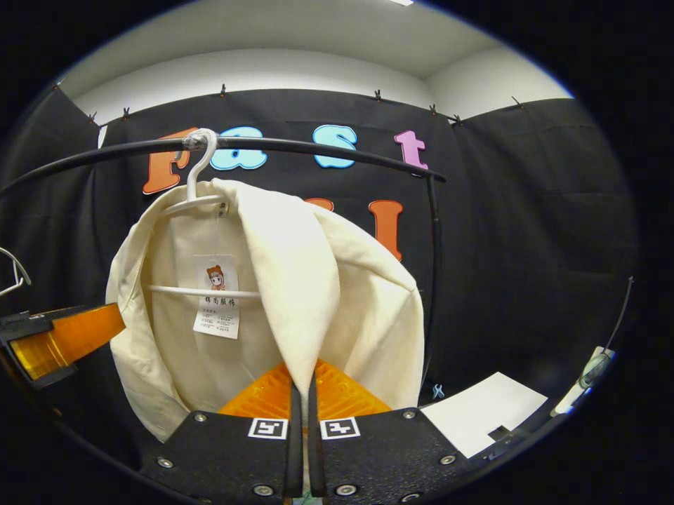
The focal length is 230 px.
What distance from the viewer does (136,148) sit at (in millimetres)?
149

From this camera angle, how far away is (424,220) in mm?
1016

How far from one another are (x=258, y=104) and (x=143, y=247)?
43.86 inches

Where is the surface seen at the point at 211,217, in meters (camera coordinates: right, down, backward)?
(-0.125, -0.041, -0.201)

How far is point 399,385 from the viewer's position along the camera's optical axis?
0.153 meters

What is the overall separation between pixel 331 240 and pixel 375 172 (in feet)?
2.963

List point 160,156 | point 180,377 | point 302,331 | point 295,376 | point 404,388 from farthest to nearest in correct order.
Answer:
point 160,156
point 180,377
point 404,388
point 302,331
point 295,376

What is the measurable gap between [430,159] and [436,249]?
914 millimetres

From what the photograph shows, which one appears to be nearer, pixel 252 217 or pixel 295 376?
pixel 295 376

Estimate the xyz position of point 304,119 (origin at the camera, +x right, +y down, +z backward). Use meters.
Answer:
(-0.127, -0.736, -0.912)

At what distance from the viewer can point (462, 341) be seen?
1080 millimetres

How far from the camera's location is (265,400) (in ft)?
0.264

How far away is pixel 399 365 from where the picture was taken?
0.158 m

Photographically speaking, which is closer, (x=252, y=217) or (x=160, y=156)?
(x=252, y=217)

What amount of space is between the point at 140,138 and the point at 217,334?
125.1 cm

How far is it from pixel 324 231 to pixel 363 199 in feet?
2.628

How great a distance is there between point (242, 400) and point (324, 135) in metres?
1.101

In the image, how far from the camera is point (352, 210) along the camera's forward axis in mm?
909

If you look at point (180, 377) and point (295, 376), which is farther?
point (180, 377)

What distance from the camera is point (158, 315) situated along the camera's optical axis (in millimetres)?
189

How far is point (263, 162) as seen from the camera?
0.841m

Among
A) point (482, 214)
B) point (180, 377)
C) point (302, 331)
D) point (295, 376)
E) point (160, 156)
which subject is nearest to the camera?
point (295, 376)

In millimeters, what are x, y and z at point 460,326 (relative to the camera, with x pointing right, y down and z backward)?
(720, 456, -1073)
